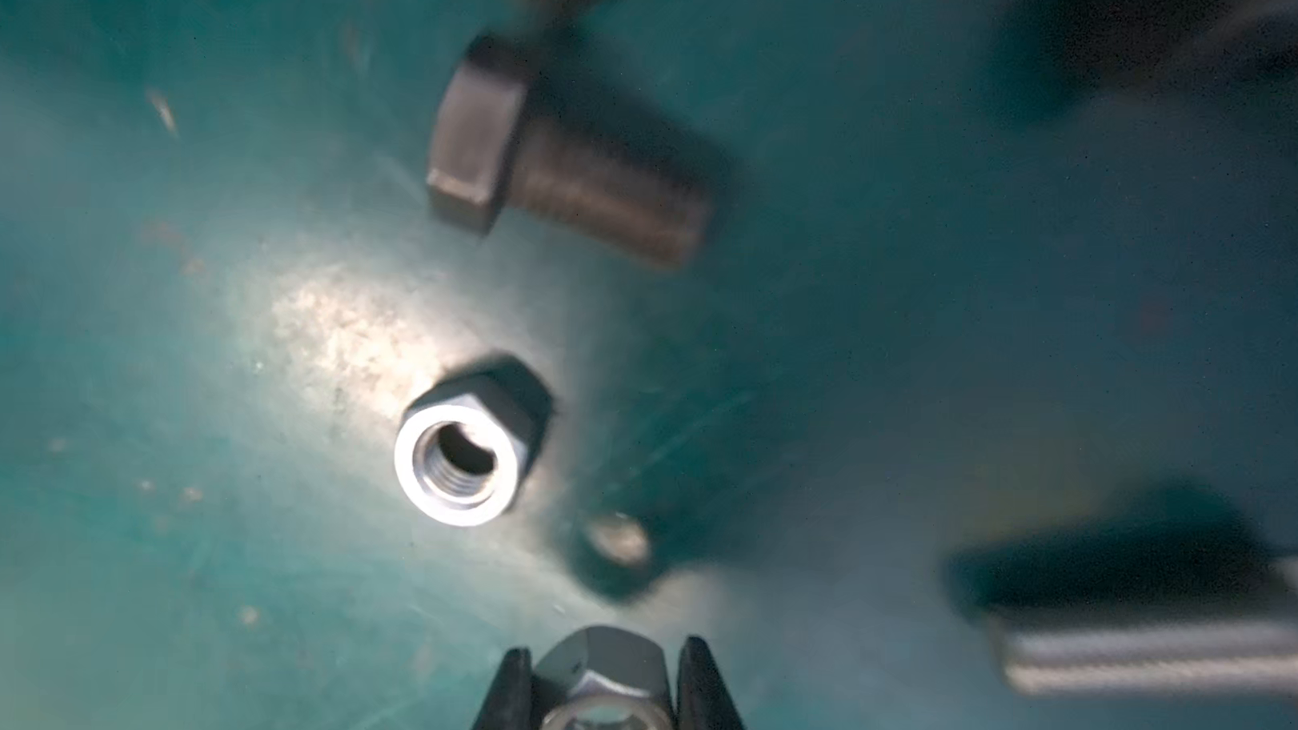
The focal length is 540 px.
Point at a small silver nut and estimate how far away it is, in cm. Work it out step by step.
Pixel: (602, 678)
Opposite edges: (539, 717), (673, 715)
Size in the image = √((673 − 539)² + (717 − 715)²) = 134 px
Real size ≈ 2.0 cm
Depth = focal length × real size ÷ size in the image = 540 × 2.0 ÷ 134 = 8.1 cm
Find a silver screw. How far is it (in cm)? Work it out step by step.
Pixel: (506, 154)
Opposite edges: (441, 103), (651, 263)
Size in the image = √((651 − 441)² + (263 − 103)²) = 264 px
Real size ≈ 3.7 cm
Depth = focal length × real size ÷ size in the image = 540 × 3.7 ÷ 264 = 7.6 cm
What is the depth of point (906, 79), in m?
0.08
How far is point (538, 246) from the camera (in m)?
0.10
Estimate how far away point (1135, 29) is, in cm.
7.0
